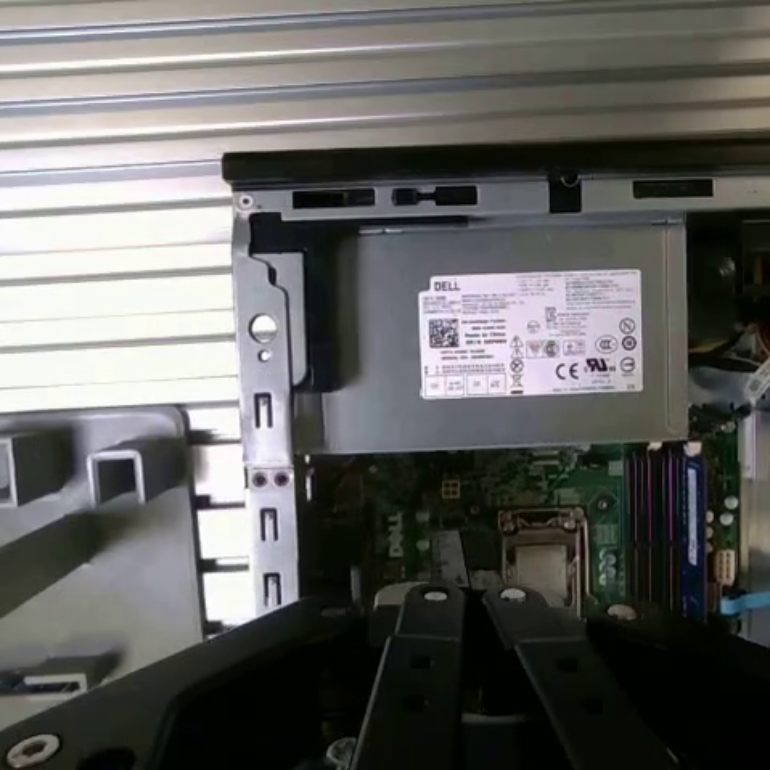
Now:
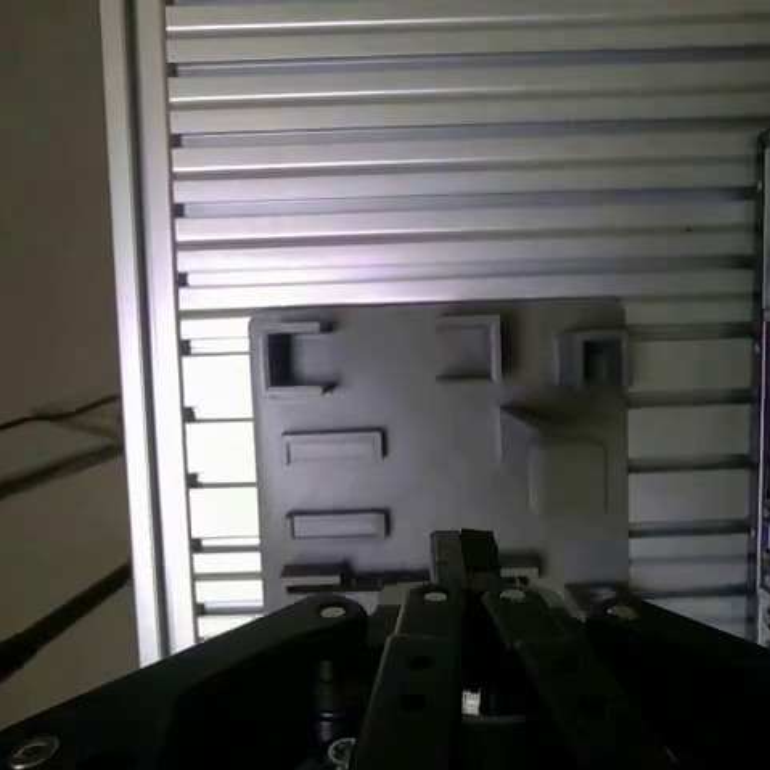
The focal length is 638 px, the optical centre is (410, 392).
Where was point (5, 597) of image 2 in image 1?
out of view
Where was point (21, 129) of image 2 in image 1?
out of view
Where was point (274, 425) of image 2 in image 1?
out of view
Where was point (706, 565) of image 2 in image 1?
hidden
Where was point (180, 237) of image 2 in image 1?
out of view
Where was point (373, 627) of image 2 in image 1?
on the gripper
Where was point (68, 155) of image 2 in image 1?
out of view
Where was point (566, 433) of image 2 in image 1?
[134, 535]
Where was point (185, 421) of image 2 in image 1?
out of view
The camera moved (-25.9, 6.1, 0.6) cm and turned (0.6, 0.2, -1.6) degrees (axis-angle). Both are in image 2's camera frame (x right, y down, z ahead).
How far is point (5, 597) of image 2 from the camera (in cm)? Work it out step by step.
Match in image 1: out of view, so can't triangulate
Depth ≈ 118.0 cm
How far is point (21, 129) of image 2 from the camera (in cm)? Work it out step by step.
Match in image 1: out of view, so can't triangulate
Depth ≈ 113.7 cm
